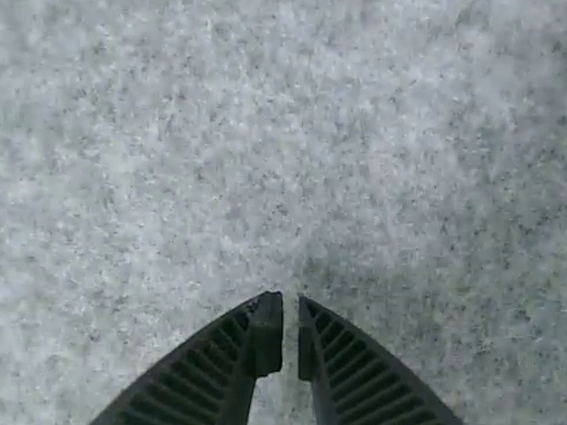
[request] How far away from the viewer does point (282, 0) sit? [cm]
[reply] ~15.1 cm
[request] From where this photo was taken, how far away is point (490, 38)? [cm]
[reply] ~14.5 cm
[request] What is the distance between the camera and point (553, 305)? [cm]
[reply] ~13.4 cm
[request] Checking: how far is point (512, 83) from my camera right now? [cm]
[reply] ~14.3 cm
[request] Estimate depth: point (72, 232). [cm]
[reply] ~14.7 cm
